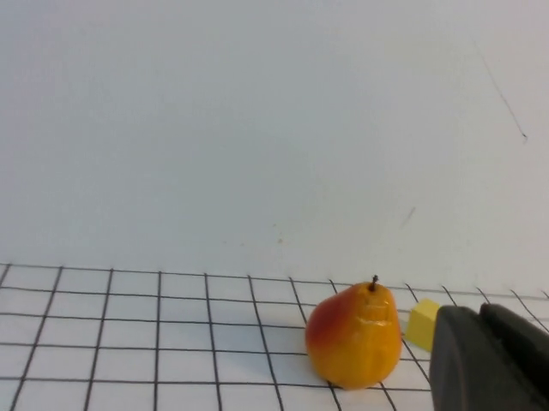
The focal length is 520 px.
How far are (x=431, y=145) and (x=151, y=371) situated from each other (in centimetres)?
38.2

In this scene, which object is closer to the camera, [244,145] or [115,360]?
[115,360]

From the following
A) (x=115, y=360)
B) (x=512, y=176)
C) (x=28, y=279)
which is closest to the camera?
(x=115, y=360)

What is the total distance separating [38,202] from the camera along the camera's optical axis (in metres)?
0.537

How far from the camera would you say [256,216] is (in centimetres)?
59.1

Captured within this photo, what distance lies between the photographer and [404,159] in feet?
1.953

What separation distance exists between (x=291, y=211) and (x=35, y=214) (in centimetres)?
27.0

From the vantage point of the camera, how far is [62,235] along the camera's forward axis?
556mm

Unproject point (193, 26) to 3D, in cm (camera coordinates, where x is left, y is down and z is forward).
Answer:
(7.8, -17.3, 49.5)

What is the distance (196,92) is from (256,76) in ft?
0.201

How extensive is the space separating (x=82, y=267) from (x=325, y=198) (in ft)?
0.917

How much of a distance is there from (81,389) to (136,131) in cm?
24.9

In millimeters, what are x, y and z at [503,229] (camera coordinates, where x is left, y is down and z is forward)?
(-286, 24, 663)

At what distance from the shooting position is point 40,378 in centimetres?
41.1

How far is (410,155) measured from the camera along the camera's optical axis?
0.595 meters

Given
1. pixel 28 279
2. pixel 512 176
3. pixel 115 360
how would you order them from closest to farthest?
pixel 115 360, pixel 28 279, pixel 512 176

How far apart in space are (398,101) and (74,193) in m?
0.355

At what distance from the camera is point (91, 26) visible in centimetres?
48.0

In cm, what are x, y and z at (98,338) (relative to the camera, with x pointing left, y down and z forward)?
(15.9, 11.5, 46.9)

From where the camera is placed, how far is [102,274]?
566 mm

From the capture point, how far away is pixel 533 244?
2.238 feet

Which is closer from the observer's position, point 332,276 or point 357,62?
point 357,62

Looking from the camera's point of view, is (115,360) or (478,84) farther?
(478,84)
